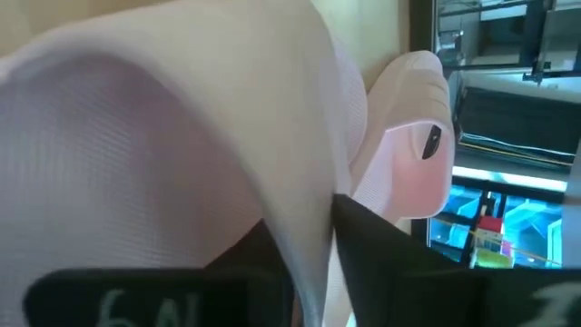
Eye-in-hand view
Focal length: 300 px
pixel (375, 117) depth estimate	19.4 cm
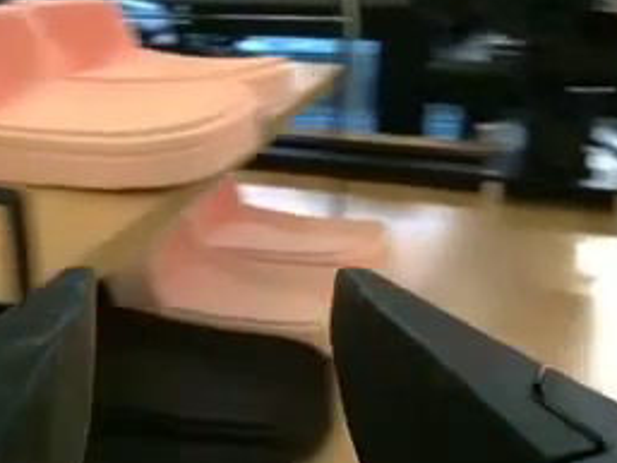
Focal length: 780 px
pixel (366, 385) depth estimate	9.7 cm
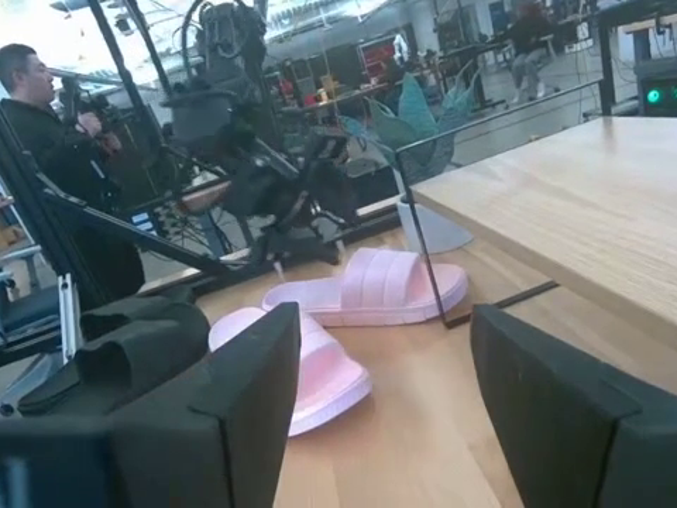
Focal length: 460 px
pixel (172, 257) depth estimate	76.3 cm
